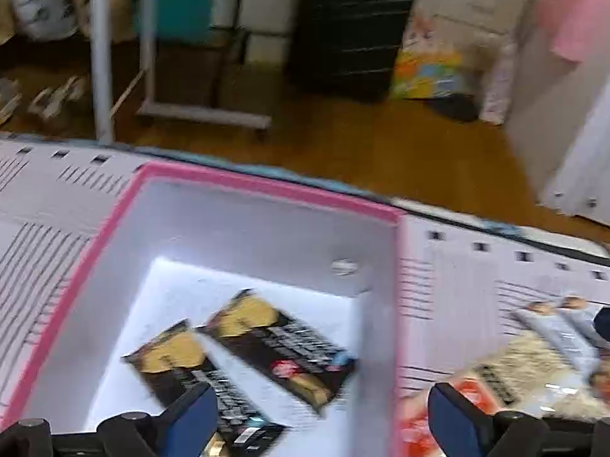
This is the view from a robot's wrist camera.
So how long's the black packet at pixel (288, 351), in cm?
About 11.5 cm, I think.
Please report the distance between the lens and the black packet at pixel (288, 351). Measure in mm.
I'd estimate 364 mm.
